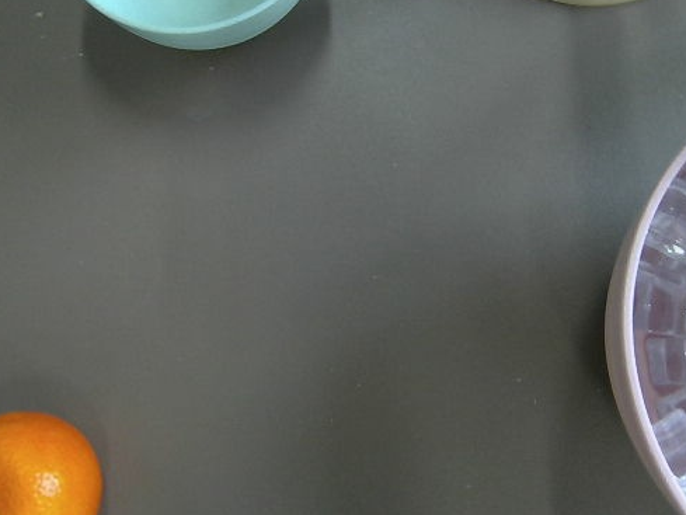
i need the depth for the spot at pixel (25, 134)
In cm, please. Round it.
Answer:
34 cm
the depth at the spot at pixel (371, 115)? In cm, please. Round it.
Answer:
34 cm
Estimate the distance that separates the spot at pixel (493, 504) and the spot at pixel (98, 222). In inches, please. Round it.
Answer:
9 in
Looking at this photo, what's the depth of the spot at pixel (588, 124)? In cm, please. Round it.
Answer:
33 cm
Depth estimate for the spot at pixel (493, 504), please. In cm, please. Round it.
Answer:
30 cm
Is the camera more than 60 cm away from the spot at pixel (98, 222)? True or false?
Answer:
false
